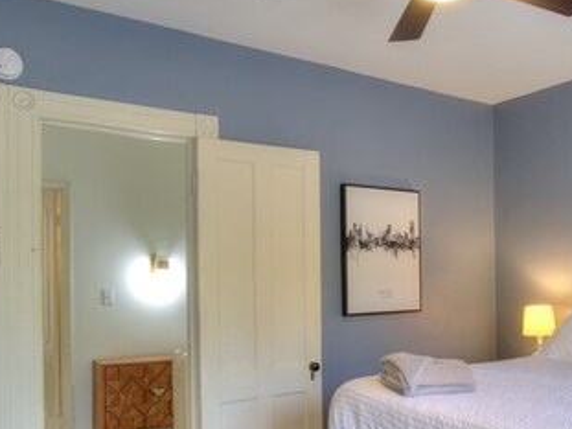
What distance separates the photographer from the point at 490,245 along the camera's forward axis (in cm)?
464

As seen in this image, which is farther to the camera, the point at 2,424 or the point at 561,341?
the point at 561,341

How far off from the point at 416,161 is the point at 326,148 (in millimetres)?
775

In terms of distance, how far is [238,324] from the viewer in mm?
3413

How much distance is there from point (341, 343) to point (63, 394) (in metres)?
2.35

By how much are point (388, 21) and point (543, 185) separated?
6.11 feet

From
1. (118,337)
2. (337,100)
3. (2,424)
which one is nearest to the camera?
(2,424)

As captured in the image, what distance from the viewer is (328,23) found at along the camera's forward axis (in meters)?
3.35

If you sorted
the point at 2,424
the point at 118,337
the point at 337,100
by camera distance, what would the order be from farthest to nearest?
the point at 118,337
the point at 337,100
the point at 2,424

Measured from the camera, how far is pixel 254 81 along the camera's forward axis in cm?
373

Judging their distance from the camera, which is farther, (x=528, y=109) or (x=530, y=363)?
(x=528, y=109)

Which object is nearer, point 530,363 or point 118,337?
point 530,363

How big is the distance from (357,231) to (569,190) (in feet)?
5.13

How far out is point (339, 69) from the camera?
4.04 meters

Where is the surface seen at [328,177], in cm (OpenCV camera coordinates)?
(29, -23, 395)

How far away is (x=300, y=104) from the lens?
3883 mm

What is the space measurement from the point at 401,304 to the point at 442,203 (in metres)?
0.86

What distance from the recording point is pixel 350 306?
12.8ft

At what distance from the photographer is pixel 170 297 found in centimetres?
530

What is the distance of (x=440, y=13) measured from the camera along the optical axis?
10.4 ft

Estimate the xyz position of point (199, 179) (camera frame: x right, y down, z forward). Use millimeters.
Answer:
(-452, -178, 3399)

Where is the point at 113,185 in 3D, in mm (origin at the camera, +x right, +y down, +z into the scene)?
(-1366, -217, 5141)

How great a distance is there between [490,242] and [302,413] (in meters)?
2.10
